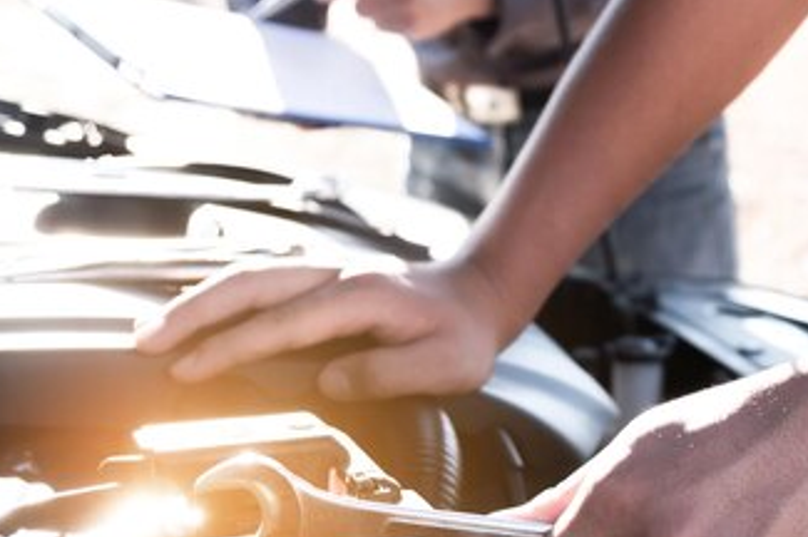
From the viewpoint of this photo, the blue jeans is 1.90 metres away.
